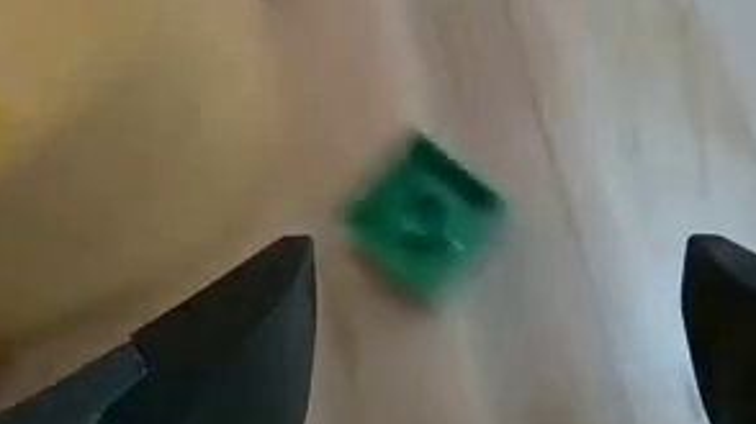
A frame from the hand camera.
A grasp on the small green block requires a jaw opening of about 34 mm.
